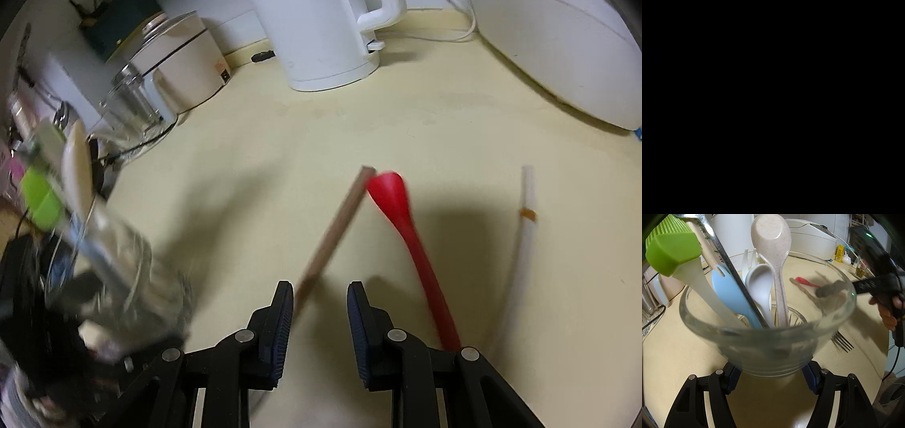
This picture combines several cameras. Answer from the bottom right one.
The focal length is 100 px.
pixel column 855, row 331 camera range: 14.4 cm
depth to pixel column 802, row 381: 10.5 cm
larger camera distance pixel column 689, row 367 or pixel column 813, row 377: Pixel column 689, row 367
